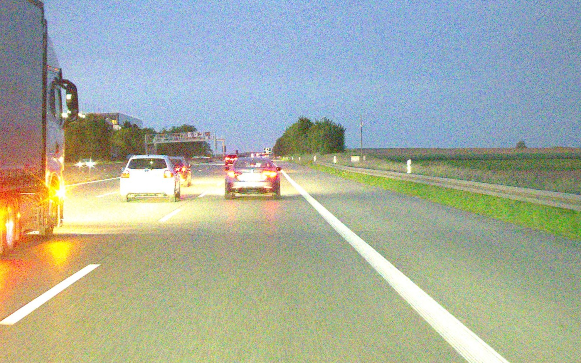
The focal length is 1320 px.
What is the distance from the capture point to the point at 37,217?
20.7 metres

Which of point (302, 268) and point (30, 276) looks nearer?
point (30, 276)

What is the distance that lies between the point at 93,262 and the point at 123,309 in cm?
561

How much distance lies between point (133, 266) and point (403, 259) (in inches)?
157

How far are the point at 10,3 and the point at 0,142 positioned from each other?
202 cm

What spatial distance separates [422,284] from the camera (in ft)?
50.6

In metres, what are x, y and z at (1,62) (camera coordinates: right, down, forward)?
(-3.88, -1.58, 17.67)

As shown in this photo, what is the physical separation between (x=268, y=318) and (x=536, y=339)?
260 cm

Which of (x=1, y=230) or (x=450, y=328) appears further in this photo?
(x=1, y=230)

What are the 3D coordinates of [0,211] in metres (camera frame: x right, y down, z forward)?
(-3.94, 0.40, 17.93)

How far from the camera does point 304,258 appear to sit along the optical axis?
62.9 ft

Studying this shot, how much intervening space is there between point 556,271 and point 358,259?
10.2ft

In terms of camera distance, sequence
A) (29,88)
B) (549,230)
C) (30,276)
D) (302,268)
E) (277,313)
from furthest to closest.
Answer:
1. (549,230)
2. (29,88)
3. (302,268)
4. (30,276)
5. (277,313)

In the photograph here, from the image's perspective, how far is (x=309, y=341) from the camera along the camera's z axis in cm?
1073

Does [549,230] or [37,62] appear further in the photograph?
[549,230]

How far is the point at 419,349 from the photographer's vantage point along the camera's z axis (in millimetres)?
10341

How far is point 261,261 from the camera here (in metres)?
18.7

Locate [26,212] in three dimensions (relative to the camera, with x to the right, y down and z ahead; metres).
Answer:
(-4.05, 0.47, 20.27)

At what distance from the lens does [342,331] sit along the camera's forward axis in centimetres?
1133

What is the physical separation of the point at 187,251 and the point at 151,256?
117 centimetres

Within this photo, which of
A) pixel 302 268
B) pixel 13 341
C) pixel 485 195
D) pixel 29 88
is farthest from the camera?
pixel 485 195

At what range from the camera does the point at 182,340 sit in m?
10.7

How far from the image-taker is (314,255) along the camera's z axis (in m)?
19.5
